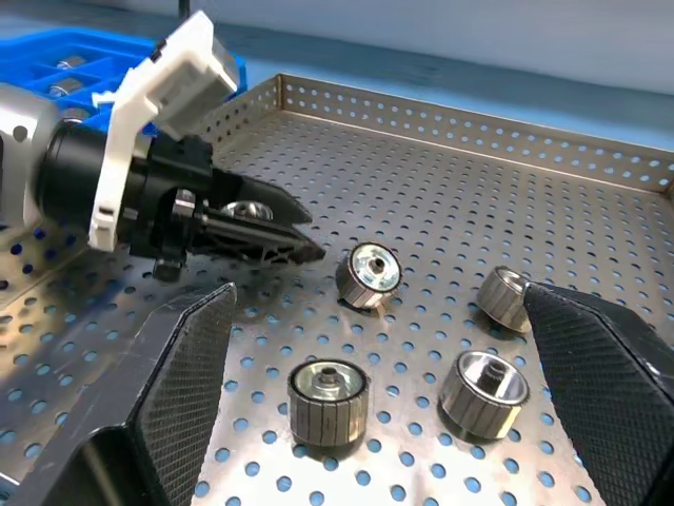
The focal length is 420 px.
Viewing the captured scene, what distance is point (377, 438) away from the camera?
197 mm

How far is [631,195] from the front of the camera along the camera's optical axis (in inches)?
15.32

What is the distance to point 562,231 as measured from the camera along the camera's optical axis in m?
0.334

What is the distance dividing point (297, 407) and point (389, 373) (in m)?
0.065

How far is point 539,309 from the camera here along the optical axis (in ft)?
0.311

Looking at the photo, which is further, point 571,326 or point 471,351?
point 471,351

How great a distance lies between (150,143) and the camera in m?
0.201

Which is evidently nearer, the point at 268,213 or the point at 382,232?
the point at 268,213

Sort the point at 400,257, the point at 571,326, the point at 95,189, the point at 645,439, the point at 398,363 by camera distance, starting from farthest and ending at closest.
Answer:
the point at 400,257 > the point at 398,363 > the point at 95,189 > the point at 571,326 > the point at 645,439

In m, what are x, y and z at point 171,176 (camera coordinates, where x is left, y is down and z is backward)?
(0.075, -0.037, -0.197)

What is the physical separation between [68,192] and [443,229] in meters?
0.251

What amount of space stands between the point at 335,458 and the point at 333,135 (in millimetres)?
330

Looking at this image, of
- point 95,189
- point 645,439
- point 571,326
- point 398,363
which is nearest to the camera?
point 645,439

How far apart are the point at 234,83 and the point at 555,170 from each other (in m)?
0.357

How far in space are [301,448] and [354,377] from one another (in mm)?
41

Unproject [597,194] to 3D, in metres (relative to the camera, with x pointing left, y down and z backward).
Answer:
(-0.251, -0.056, -0.384)

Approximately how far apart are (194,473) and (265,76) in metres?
0.555

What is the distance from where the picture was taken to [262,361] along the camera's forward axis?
0.738 feet

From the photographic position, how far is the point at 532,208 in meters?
0.360

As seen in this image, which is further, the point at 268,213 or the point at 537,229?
the point at 537,229

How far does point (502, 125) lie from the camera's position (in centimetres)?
40.6

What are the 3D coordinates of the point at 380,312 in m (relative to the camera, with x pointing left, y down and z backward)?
(-0.031, 0.036, -0.256)

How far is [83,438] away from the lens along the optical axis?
0.176 feet
